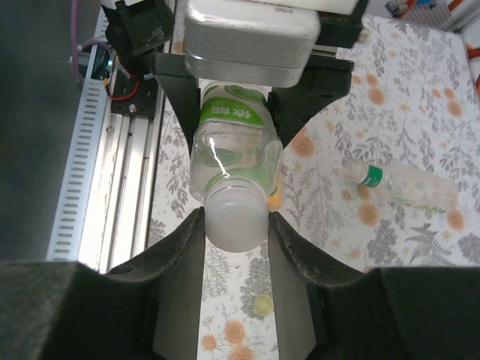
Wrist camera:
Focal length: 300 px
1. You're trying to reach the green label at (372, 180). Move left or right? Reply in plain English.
To reach the green label at (372, 180), the hand has to go right.
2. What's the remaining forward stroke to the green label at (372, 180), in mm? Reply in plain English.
To be level with the green label at (372, 180), the gripper must still advance 244 mm.
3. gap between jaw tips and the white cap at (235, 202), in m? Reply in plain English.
The distance separating the white cap at (235, 202) from the fingertips is 0.008 m.
